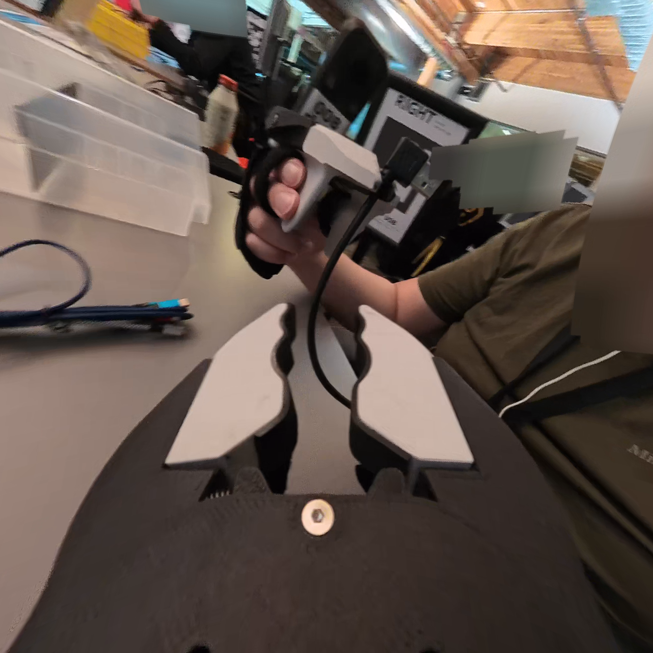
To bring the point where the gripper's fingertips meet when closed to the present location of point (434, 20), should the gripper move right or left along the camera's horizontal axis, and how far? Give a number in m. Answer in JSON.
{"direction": "right", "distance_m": 1.771}

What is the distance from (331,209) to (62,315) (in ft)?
0.627

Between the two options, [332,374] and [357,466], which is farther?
[332,374]

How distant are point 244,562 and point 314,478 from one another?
15.8 cm

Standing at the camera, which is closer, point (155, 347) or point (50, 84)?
point (155, 347)

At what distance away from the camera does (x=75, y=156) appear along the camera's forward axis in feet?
0.823

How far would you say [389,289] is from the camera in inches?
17.33

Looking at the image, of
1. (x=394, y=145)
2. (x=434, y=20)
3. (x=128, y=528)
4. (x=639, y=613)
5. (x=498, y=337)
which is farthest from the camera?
(x=434, y=20)

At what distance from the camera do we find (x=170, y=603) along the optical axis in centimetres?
4.1

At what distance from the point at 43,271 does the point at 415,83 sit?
706 mm

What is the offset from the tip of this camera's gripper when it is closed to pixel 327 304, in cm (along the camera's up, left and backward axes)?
(2.2, -0.2, -25.3)

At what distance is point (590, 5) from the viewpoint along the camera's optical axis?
8.878 feet

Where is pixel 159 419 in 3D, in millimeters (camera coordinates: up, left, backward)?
(-25, 44, -72)

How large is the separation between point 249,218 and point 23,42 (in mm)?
392

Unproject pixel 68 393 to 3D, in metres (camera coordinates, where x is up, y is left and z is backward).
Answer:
(-0.039, 0.150, -0.160)

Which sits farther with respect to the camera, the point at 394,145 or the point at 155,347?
the point at 394,145

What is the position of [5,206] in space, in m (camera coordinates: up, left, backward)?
(0.107, 0.286, -0.244)

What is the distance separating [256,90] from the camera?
5.692ft

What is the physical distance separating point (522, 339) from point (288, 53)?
6397 millimetres

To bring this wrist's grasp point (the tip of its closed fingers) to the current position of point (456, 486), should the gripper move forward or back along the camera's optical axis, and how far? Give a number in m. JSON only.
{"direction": "back", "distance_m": 0.086}

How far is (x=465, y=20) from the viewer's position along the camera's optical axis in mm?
4520

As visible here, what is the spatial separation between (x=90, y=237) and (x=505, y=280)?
47.4 centimetres

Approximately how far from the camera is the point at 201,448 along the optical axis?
0.065 meters

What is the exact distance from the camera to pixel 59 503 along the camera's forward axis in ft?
0.413

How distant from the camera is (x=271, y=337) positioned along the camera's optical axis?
103 millimetres

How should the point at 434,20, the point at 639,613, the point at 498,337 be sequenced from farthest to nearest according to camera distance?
the point at 434,20 → the point at 498,337 → the point at 639,613

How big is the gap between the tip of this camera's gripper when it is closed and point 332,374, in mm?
146
